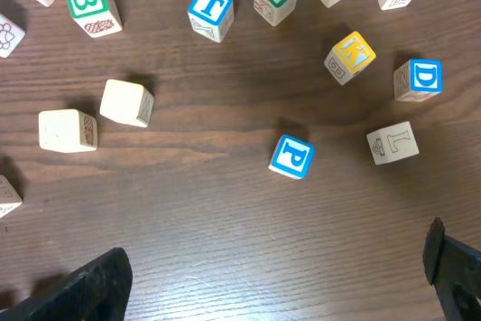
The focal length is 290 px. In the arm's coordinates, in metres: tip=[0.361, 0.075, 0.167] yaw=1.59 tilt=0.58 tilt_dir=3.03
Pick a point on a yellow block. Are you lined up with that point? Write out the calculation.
Yellow block: at (356, 54)
Where the gripper would land: (256, 228)
Offset right in the image ≈ 0.087 m
Offset up in the image ≈ 0.155 m
Image right, in the arm's axes = (cos(yaw), sin(yaw)) = (cos(1.59), sin(1.59)) = (-0.019, 1.000)
Image up, in the arm's axes = (-sin(yaw), cos(yaw)) = (-1.000, -0.019)
Move = offset right × image right + offset up × image up = 0.087 × (-0.019, 1.000) + 0.155 × (-1.000, -0.019) = (-0.157, 0.084) m
New position = tip + move = (0.361, 0.075) + (-0.157, 0.084) = (0.204, 0.159) m
Length of the move = √((-0.157)² + 0.084²) = 0.178 m
Lined up (within 0.02 m)? 0.178 ≥ 0.02, so no
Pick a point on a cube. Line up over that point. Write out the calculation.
Cube: at (68, 127)
Where the gripper would land: (256, 228)
Offset right in the image ≈ -0.151 m
Offset up in the image ≈ 0.081 m
Image right, in the arm's axes = (cos(yaw), sin(yaw)) = (cos(1.59), sin(1.59)) = (-0.019, 1.000)
Image up, in the arm's axes = (-sin(yaw), cos(yaw)) = (-1.000, -0.019)
Move = offset right × image right + offset up × image up = -0.151 × (-0.019, 1.000) + 0.081 × (-1.000, -0.019) = (-0.078, -0.153) m
New position = tip + move = (0.361, 0.075) + (-0.078, -0.153) = (0.283, -0.078) m
Length of the move = √((-0.078)² + (-0.153)²) = 0.172 m
Already lined up (within 0.02 m)? 0.172 ≥ 0.02, so no
